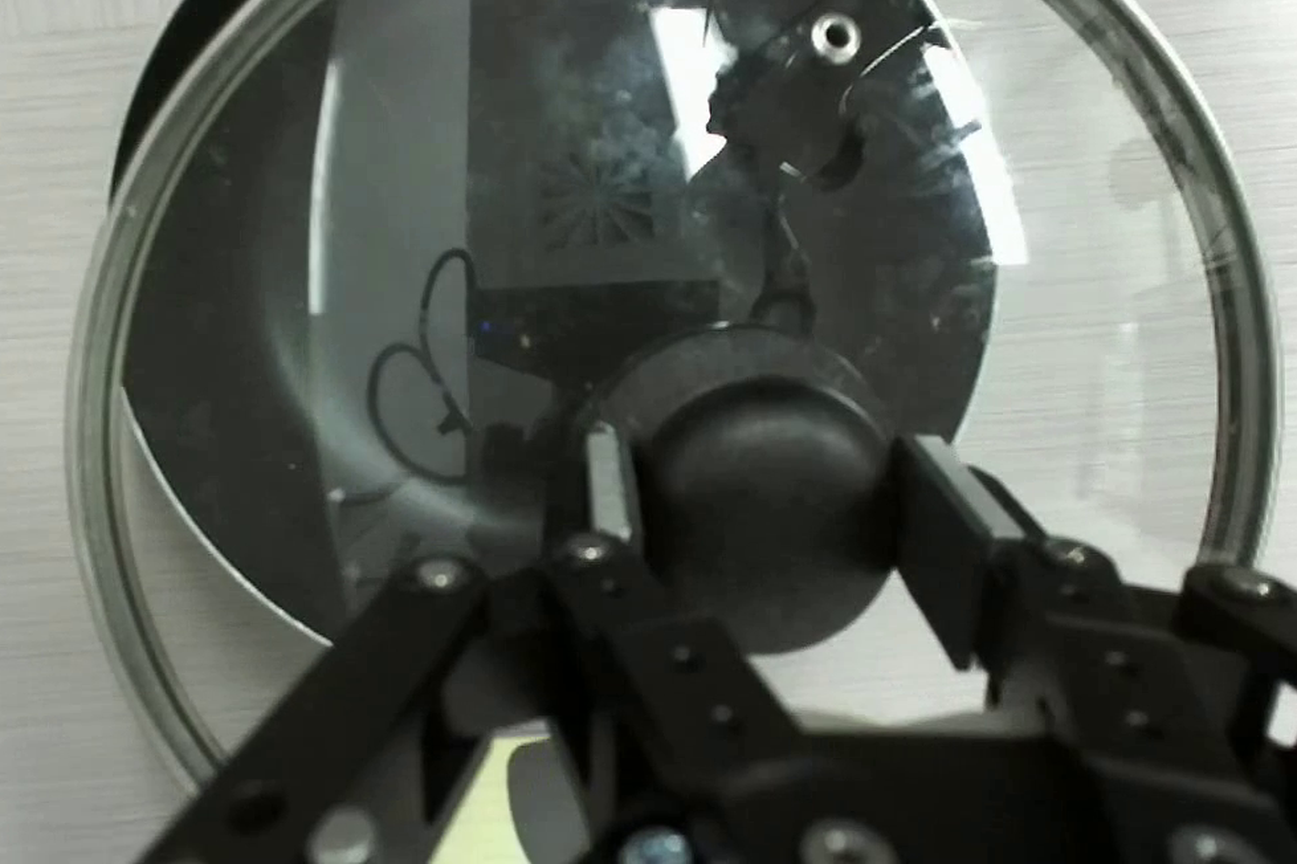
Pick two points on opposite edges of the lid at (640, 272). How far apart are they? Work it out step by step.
Physical size ≈ 24.5 cm
Opposite edges: (73, 387), (1225, 155)
Apparent size = √((1225 − 73)² + (387 − 155)²) = 1175 px
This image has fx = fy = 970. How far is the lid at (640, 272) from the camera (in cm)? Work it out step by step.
Depth = focal length × physical size ÷ apparent size = 970 × 24.5 ÷ 1175 = 20.2 cm
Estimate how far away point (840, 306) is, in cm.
20.6
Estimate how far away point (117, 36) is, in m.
0.363
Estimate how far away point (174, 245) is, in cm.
20.4
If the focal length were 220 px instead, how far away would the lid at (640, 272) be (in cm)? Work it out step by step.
Depth = focal length × physical size ÷ apparent size = 220 × 24.5 ÷ 1175 = 4.6 cm
